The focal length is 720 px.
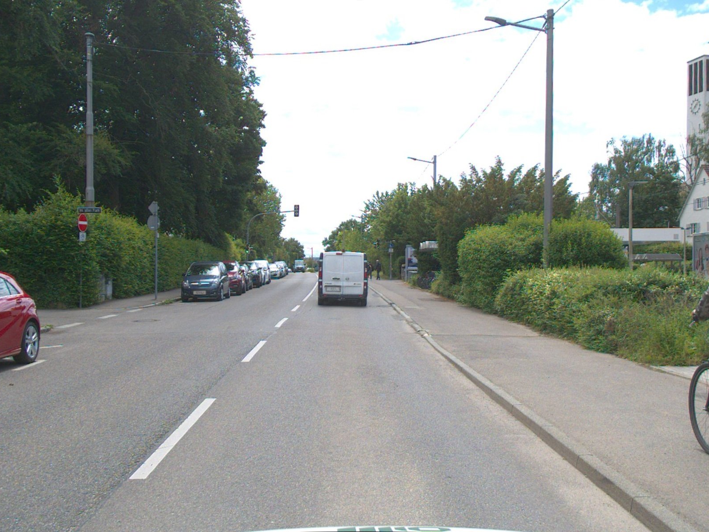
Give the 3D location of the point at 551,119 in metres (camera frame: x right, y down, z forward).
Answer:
(6.24, -4.40, 22.57)

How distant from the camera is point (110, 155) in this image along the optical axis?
37300mm

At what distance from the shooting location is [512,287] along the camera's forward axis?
2039cm

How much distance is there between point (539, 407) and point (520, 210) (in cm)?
2269

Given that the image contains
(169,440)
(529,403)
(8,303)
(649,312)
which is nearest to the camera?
(169,440)

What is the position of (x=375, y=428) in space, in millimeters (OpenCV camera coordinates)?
(193, 1443, 6692)

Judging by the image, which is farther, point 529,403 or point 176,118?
point 176,118

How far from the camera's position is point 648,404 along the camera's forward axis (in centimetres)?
766

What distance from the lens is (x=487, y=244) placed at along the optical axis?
24052mm

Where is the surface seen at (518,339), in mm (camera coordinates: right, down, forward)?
(3409, 1461, 14908)

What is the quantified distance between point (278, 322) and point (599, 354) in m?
8.90

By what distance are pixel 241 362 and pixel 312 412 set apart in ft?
12.9

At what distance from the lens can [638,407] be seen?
7.56 meters

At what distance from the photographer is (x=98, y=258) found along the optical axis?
25.3 m

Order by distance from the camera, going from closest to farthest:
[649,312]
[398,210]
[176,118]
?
1. [649,312]
2. [176,118]
3. [398,210]

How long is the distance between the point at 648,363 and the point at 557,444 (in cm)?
580

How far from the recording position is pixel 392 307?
2659 centimetres

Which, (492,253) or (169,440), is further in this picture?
(492,253)

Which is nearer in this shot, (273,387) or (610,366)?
(273,387)

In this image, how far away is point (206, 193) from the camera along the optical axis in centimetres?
4960

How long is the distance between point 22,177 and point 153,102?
13334 mm

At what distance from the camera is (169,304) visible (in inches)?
1109

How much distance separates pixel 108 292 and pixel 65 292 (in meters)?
3.06
